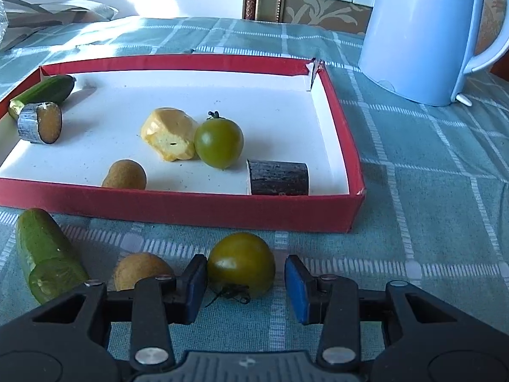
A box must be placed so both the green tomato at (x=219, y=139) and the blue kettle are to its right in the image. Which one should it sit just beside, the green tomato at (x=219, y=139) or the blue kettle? the green tomato
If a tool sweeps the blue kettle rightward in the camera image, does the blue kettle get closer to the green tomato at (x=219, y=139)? no
